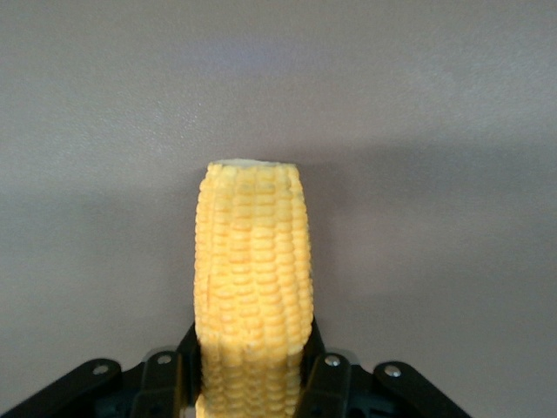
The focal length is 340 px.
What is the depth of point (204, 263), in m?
0.112
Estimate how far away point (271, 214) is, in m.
0.109
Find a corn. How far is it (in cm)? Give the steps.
Location: (252, 285)
Edges: (194, 289), (312, 289)
Span in the image = 312 - 194 = 118 px
Physical span ~ 4.0 cm
Depth = focal length * physical span / span in the image = 340 * 4.0 / 118 = 11.5 cm
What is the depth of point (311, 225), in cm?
15.4
